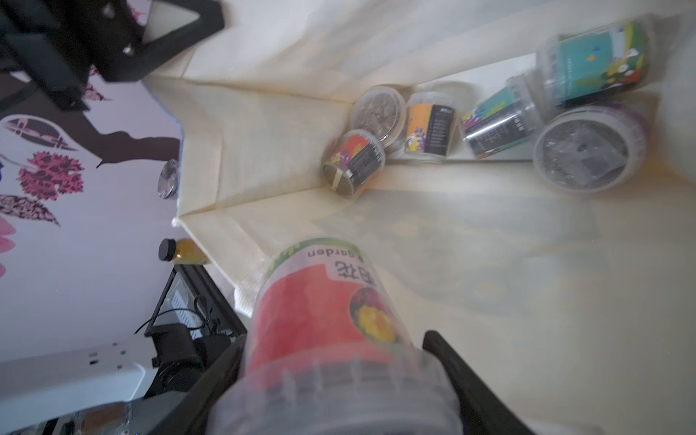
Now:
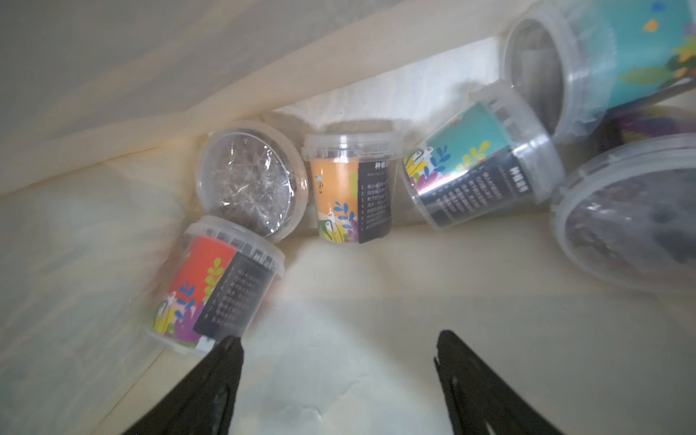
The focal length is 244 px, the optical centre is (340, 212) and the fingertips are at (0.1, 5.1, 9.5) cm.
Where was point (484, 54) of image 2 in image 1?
[524, 63]
